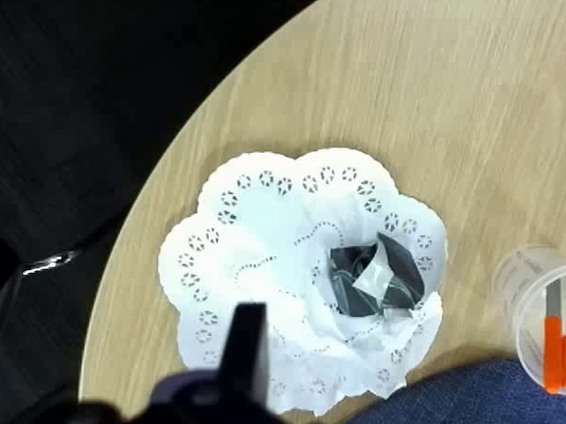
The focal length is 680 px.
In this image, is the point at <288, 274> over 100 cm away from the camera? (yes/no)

No

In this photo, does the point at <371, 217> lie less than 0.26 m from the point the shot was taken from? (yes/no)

No

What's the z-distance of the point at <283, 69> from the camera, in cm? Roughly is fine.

52 cm

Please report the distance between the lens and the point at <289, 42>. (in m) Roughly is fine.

0.52 m

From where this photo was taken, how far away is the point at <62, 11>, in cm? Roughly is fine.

124 cm

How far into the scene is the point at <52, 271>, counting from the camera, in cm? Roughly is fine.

136 cm

